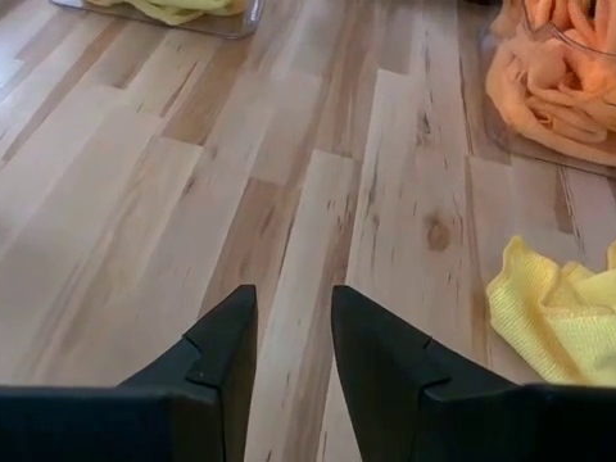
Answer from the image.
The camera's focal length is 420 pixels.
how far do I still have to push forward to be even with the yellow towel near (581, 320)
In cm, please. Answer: 10.2 cm
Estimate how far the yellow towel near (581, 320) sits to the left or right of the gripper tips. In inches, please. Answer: right 6.6 in
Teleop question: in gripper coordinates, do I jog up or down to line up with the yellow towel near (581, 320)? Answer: down
